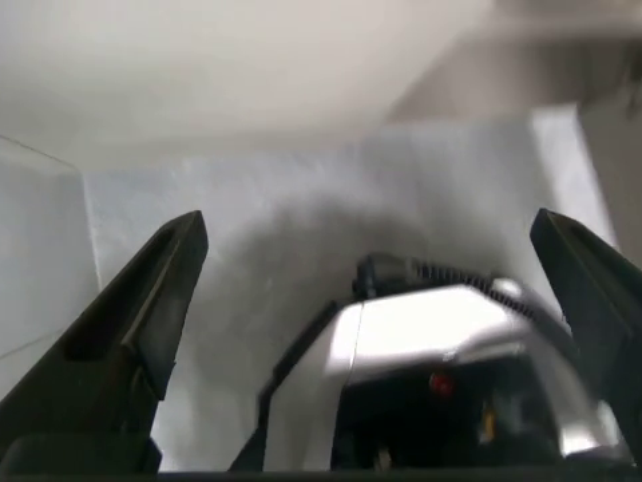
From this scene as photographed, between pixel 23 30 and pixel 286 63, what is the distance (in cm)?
15.3

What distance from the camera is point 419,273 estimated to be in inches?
21.32

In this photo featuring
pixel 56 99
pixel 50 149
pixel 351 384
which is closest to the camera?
pixel 56 99

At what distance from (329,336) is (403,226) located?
320 mm

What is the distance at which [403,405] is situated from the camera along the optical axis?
0.53m

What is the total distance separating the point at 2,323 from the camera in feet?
1.44

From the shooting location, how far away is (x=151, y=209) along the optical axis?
69.4cm

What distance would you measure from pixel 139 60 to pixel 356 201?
20.32 inches

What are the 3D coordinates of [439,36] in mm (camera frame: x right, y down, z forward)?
(83, -142, 301)

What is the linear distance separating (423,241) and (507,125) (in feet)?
0.90

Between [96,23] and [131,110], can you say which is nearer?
[96,23]

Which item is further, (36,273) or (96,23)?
(36,273)

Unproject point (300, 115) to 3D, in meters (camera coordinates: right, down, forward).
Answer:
(-0.021, -0.127, 0.446)

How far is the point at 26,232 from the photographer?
0.50 m

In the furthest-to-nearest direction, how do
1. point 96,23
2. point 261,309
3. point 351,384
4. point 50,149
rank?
point 261,309 > point 351,384 > point 50,149 > point 96,23

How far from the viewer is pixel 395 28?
0.28m

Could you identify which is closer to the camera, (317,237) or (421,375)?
(421,375)

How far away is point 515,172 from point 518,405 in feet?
1.43

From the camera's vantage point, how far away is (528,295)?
21.55 inches

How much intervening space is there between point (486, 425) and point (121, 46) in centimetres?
55.9

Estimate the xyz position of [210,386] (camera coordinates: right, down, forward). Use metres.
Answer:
(-0.180, 0.238, 0.720)

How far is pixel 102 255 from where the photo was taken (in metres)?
0.68

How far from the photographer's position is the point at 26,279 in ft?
1.62
